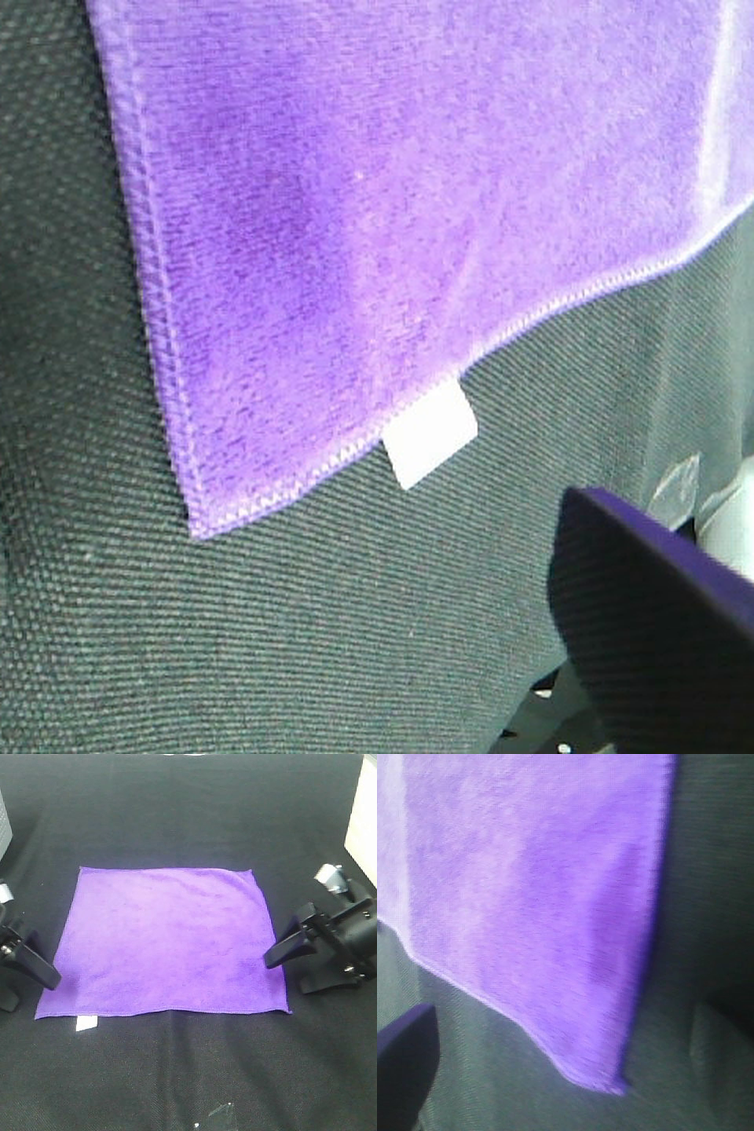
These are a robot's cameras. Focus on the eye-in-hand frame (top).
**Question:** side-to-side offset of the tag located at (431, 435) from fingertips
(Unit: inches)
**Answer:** right 1.6

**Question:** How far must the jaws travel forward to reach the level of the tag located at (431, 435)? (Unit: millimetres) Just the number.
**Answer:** 70

